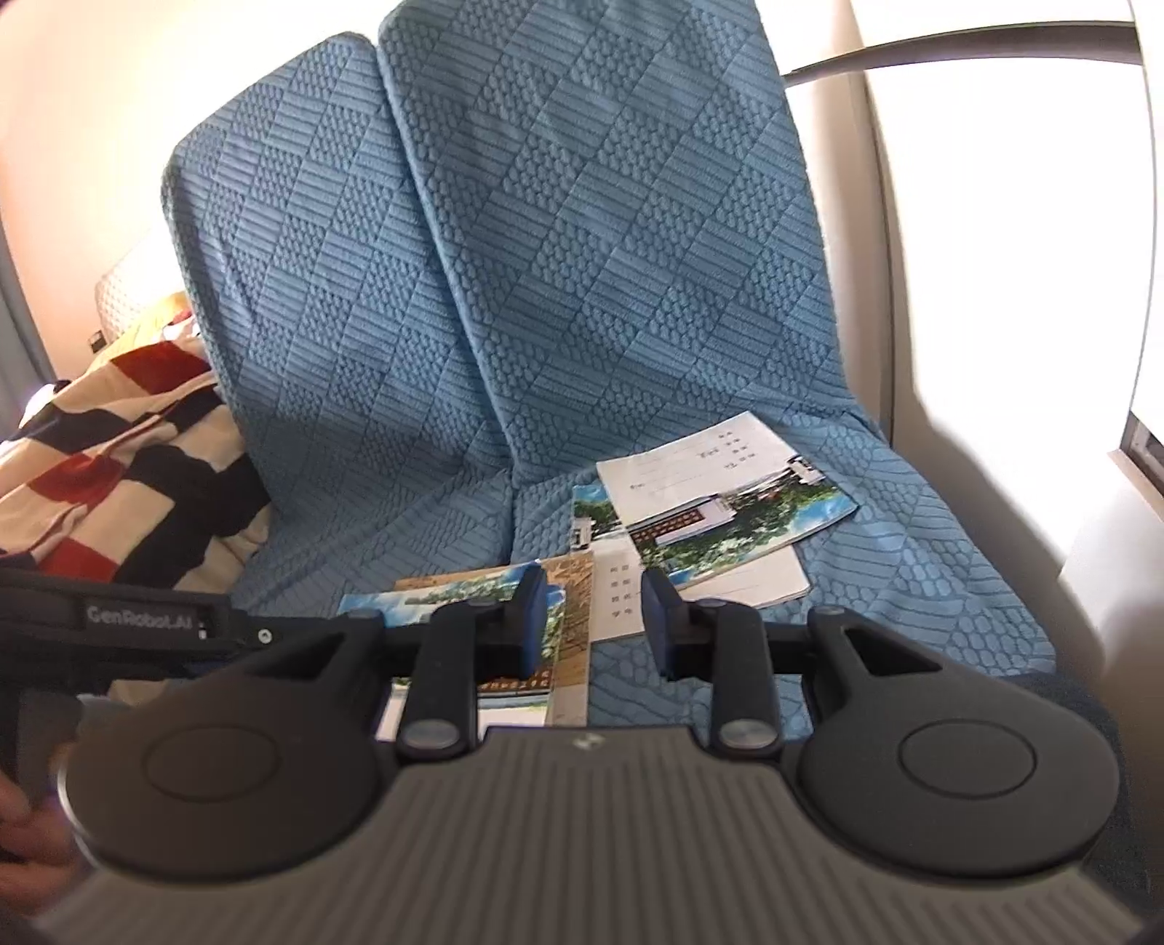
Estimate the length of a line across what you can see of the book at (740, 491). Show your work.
Real span ≈ 16.0 cm
Endpoints: (626, 531), (814, 466)
Span in the image = √((814 − 626)² + (531 − 466)²) = 199 px
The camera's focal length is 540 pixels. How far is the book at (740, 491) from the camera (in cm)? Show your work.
Depth = focal length × real span / span in the image = 540 × 16.0 / 199 = 43.4 cm
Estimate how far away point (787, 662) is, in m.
0.09
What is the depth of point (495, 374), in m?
0.48
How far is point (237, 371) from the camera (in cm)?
55.5
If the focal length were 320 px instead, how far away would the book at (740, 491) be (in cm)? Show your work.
Depth = focal length × real span / span in the image = 320 × 16.0 / 199 = 25.7 cm
